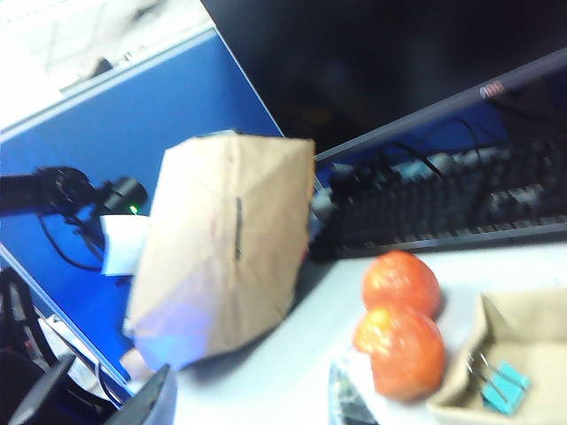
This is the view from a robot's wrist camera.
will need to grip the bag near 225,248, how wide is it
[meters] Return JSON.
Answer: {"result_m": 0.208}
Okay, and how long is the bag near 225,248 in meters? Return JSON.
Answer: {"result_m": 0.294}
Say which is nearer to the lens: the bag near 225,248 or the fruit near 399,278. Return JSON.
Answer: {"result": "fruit"}
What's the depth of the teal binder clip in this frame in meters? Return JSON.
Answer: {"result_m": 0.283}
